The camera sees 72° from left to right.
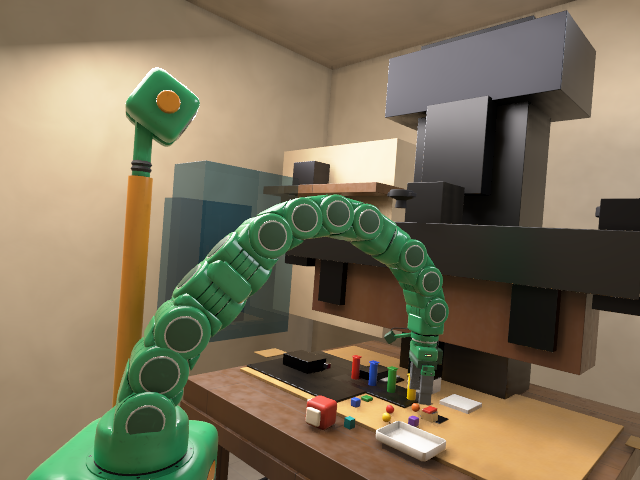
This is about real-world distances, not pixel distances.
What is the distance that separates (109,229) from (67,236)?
0.201 metres

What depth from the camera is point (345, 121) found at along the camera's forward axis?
3294 millimetres

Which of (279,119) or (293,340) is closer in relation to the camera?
(279,119)

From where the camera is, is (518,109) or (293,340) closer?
(518,109)

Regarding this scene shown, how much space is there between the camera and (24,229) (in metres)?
2.035

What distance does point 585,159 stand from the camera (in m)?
2.174

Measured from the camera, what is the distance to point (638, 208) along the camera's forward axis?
3.457 ft

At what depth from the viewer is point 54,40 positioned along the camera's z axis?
207.4 cm

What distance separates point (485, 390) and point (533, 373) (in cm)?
89.7

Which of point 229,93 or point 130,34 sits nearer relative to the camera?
point 130,34

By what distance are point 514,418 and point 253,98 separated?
2378 mm

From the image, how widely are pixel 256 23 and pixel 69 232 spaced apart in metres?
1.659

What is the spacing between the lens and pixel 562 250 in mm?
1138

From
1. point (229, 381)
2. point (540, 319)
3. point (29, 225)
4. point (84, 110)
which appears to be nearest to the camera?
point (540, 319)

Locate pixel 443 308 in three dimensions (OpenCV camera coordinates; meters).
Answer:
(0.307, 0.170, 1.094)

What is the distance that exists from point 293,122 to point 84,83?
54.67 inches

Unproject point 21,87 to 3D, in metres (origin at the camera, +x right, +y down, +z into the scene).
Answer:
(-1.350, -0.690, 1.993)

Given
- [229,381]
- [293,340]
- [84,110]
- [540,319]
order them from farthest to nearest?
[293,340] → [84,110] → [229,381] → [540,319]

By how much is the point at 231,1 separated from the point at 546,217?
2096mm

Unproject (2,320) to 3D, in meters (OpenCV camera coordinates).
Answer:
(-1.438, 0.365, 1.996)

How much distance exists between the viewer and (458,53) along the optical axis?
1.639 meters

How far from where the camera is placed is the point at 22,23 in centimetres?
198.1

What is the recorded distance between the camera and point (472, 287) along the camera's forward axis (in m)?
1.364
